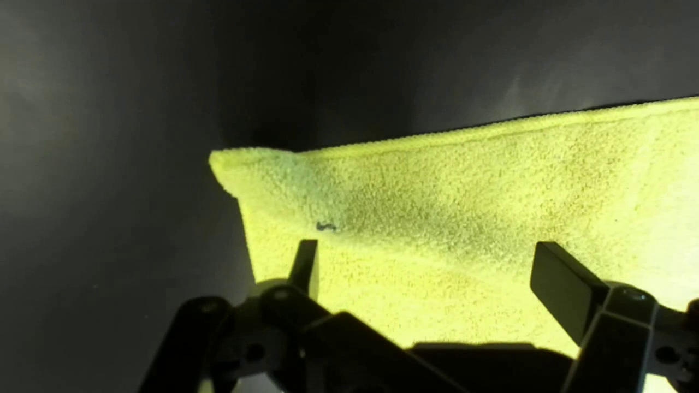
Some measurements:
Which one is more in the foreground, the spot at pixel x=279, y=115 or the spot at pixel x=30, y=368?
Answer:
The spot at pixel x=279, y=115
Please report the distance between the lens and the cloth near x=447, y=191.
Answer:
20.0 cm
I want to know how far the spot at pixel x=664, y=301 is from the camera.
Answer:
24.1 cm
